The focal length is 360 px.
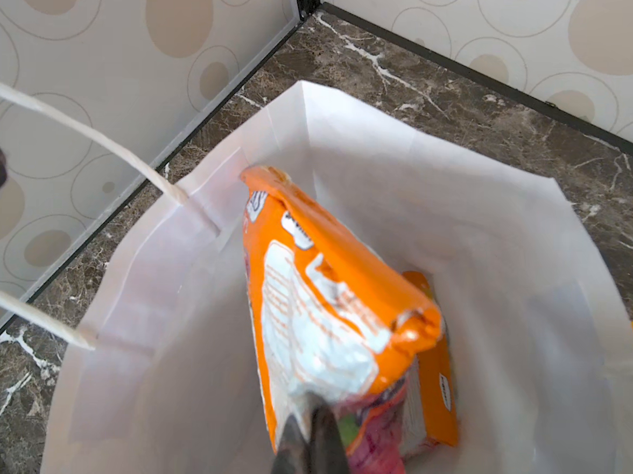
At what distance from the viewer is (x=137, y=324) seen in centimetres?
15.9

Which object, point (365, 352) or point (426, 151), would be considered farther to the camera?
point (426, 151)

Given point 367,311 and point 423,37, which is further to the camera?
point 423,37

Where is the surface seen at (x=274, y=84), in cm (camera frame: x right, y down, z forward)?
(-6.3, -21.5, 53.5)

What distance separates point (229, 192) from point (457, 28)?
471 millimetres

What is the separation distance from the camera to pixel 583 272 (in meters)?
0.136

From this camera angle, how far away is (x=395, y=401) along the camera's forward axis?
9.2 centimetres

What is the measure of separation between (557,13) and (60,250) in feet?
2.297

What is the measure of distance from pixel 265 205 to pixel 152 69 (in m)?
0.472

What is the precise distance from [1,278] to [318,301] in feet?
1.863

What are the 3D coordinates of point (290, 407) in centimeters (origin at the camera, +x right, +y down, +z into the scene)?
(-0.7, 4.0, 9.2)

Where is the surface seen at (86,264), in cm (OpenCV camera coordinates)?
(-29.8, 3.2, 46.5)

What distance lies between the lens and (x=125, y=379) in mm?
159

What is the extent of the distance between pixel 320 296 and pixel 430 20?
545mm

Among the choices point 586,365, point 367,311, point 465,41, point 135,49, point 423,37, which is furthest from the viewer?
point 423,37

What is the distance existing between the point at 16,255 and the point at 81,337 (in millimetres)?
453

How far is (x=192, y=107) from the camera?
0.571 meters

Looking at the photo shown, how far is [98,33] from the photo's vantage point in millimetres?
407

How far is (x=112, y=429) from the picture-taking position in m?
0.155

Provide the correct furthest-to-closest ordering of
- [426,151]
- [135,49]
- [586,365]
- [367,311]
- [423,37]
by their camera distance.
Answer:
[423,37]
[135,49]
[426,151]
[586,365]
[367,311]

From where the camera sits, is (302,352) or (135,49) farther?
(135,49)

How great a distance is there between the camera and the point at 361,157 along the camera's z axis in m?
0.183

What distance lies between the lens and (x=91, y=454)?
14.2 cm
